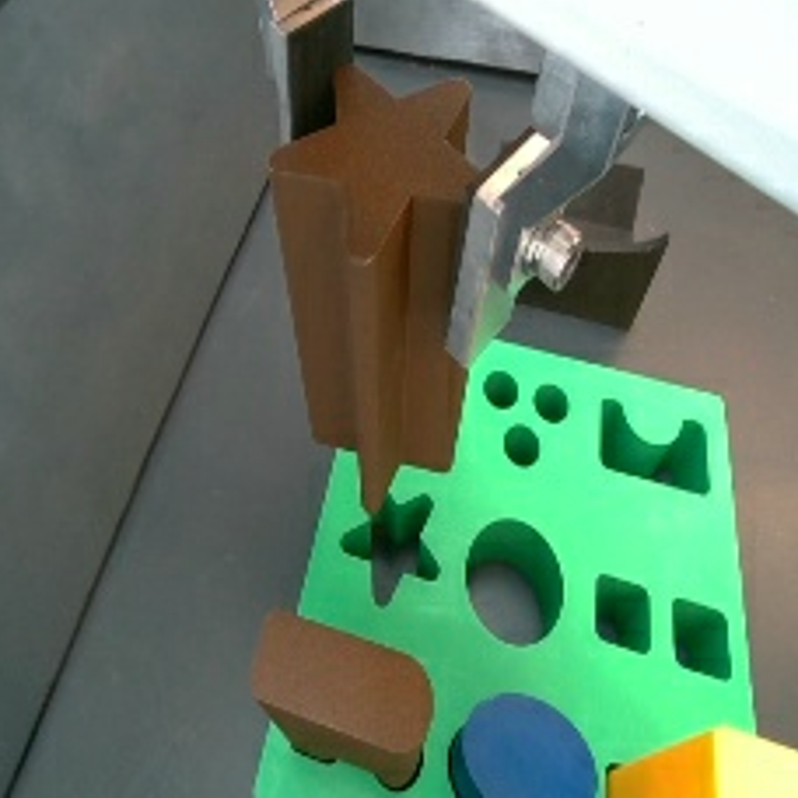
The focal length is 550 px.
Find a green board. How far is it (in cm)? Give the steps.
Position in the image: (607, 495)
Edges: (307, 586), (735, 543)
Size in the image = √((735 − 307)² + (586 − 543)²) = 430 px
True size ≈ 23.8 cm
Depth = focal length × true size ÷ size in the image = 550 × 23.8 ÷ 430 = 30.4 cm
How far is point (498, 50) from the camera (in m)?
0.56
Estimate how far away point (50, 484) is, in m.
0.34
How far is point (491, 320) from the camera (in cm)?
12.7
